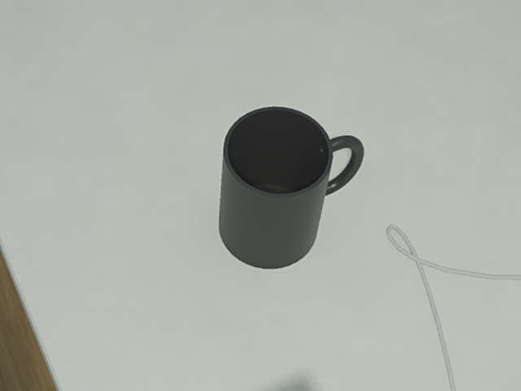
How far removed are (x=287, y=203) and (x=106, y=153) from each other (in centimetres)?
19.8

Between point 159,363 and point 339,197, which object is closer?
point 159,363

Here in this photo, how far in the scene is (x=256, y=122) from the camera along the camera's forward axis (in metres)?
0.828

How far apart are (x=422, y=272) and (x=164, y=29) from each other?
318 mm

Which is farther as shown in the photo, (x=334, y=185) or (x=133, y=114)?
(x=133, y=114)

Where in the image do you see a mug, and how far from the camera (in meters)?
[278,167], 0.883 meters

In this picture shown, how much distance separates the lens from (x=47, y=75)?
3.129 ft

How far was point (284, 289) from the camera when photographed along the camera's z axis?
0.859m

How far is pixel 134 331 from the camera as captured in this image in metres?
0.832

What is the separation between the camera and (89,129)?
927 mm

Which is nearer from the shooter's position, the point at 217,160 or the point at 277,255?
the point at 277,255

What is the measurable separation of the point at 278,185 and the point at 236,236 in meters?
0.078

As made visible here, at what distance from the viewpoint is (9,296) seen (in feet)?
5.121

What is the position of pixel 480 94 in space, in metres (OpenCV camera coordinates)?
(0.191, -0.087, 0.973)

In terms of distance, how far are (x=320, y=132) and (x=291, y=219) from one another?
2.64 inches

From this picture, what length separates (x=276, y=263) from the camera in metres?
0.861

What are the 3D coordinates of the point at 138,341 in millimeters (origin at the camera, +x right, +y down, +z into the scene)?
(-90, 108, 828)

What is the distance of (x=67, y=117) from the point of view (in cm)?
93.2
